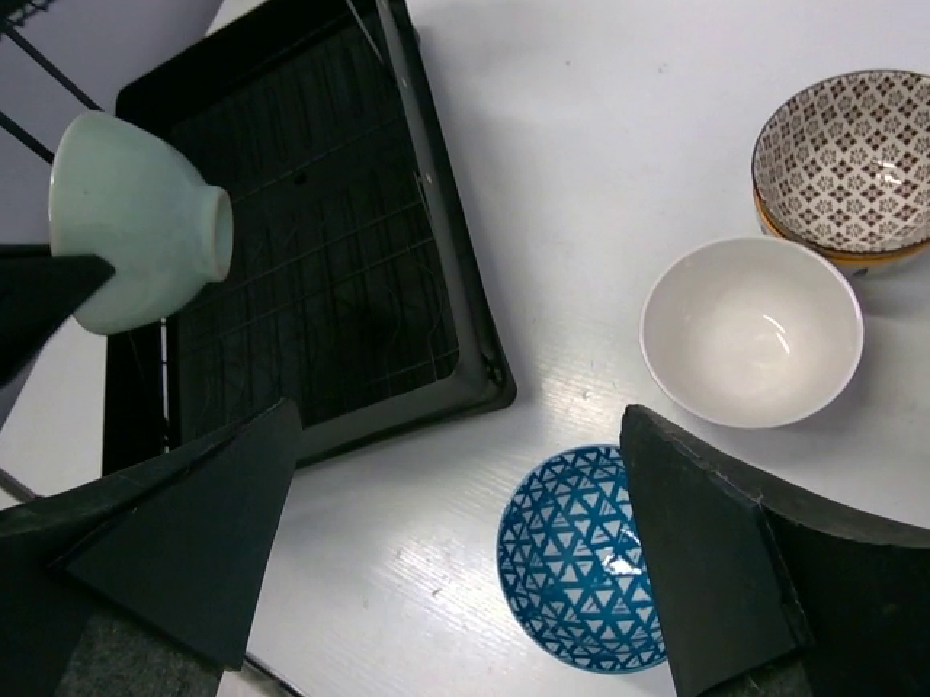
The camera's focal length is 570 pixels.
Question: To push the brown-patterned bowl @ <840, 159> off the nearer of the photo's left and right edges, which side of it do I poke, right or left?
Answer: Left.

Question: Where would you grab the brown-patterned bowl @ <840, 159>, its left or right side, to pull it in toward the middle of the image?
Answer: Left.

